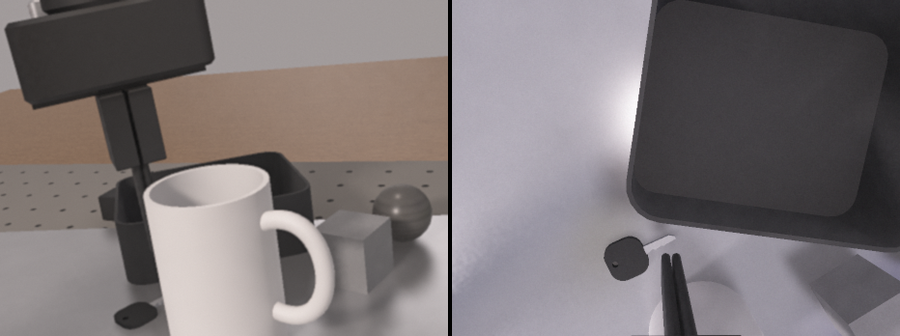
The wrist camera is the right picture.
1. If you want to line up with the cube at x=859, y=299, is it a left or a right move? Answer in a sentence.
The cube at x=859, y=299 lies to the gripper's right.
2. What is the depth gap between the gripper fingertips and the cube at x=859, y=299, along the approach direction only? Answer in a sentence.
To be level with the cube at x=859, y=299, the gripper must still advance 12 millimeters.
